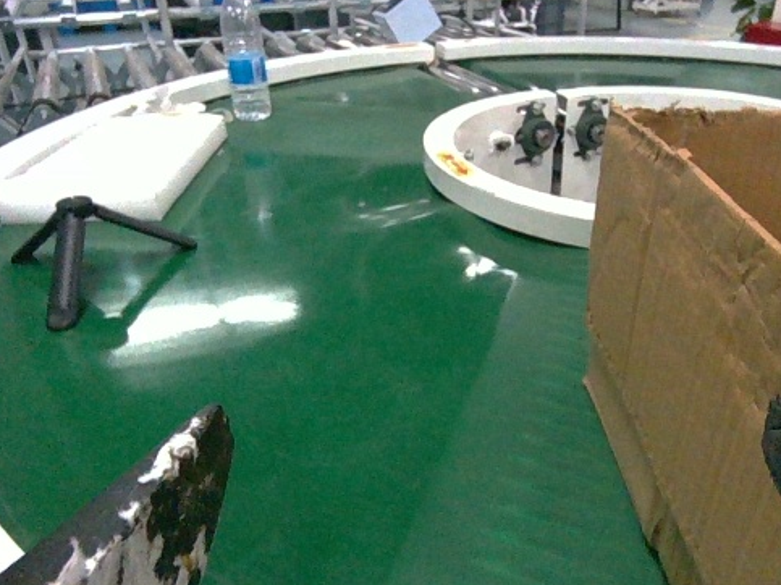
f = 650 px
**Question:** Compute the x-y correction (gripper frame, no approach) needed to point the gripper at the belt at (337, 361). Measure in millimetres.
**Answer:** 96 mm to the left and 243 mm down

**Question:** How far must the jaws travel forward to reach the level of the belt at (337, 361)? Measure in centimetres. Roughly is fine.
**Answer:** roughly 33 cm

